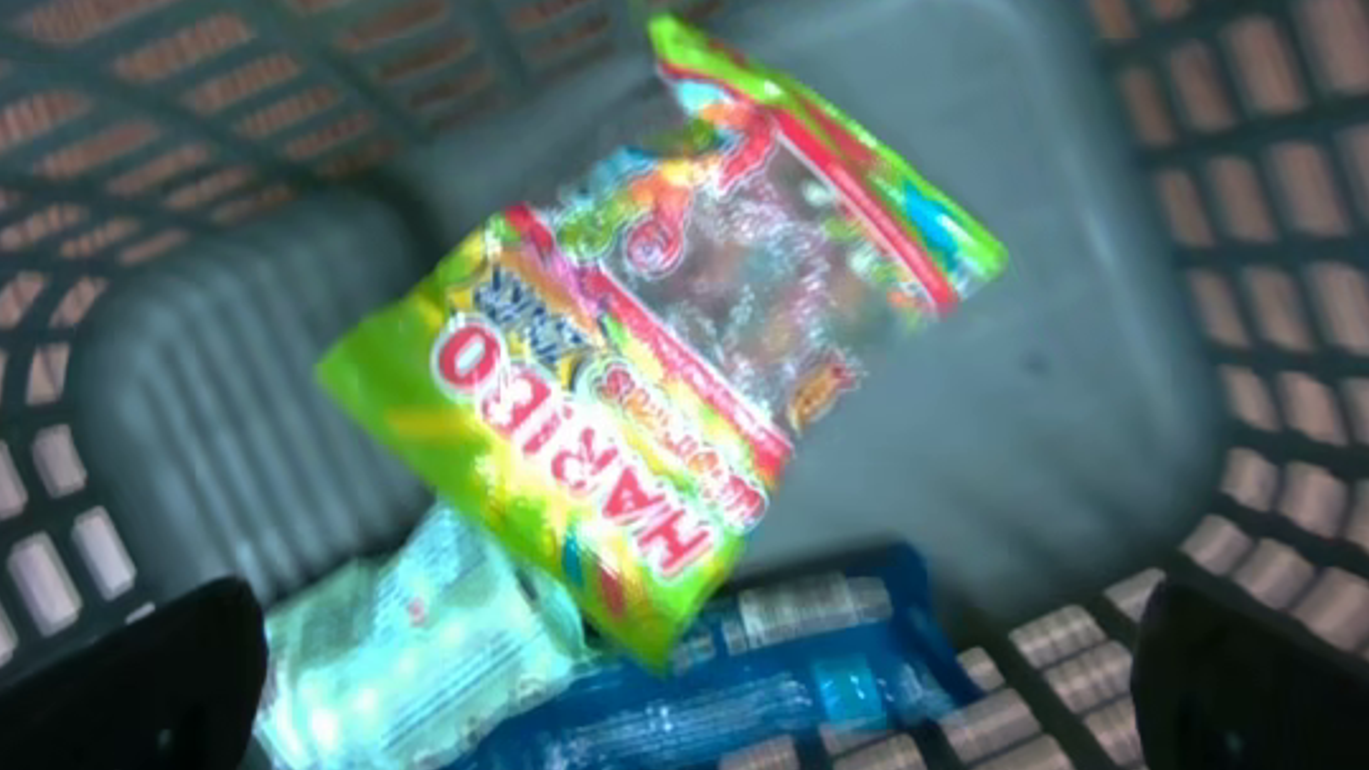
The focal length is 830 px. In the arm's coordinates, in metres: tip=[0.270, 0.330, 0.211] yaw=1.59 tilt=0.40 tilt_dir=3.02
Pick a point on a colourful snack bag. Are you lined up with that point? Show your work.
Colourful snack bag: at (595, 374)
Spot straight below the gripper: (651, 414)
Offset right in the picture ≈ -0.018 m
Offset up in the picture ≈ 0.012 m
Picture right, in the arm's axes = (cos(yaw), sin(yaw)) = (cos(1.59), sin(1.59)) = (-0.019, 1.000)
Picture up, in the arm's axes = (-sin(yaw), cos(yaw)) = (-1.000, -0.019)
Move = offset right × picture right + offset up × picture up = -0.018 × (-0.019, 1.000) + 0.012 × (-1.000, -0.019) = (-0.012, -0.018) m
Goal = tip + move = (0.270, 0.330) + (-0.012, -0.018) = (0.258, 0.312) m
Length of the move = √((-0.012)² + (-0.018)²) = 0.022 m
Lined up (within 0.02 m)? 0.022 ≥ 0.02, so no
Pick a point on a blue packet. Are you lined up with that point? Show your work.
Blue packet: at (816, 651)
Spot straight below the gripper: (651, 414)
Offset right in the picture ≈ 0.053 m
Offset up in the picture ≈ -0.075 m
Picture right, in the arm's axes = (cos(yaw), sin(yaw)) = (cos(1.59), sin(1.59)) = (-0.019, 1.000)
Picture up, in the arm's axes = (-sin(yaw), cos(yaw)) = (-1.000, -0.019)
Move = offset right × picture right + offset up × picture up = 0.053 × (-0.019, 1.000) + (-0.075) × (-1.000, -0.019) = (0.074, 0.054) m
Goal = tip + move = (0.270, 0.330) + (0.074, 0.054) = (0.344, 0.384) m
Length of the move = √(0.074² + 0.054²) = 0.092 m
Lined up (within 0.02 m)? 0.092 ≥ 0.02, so no
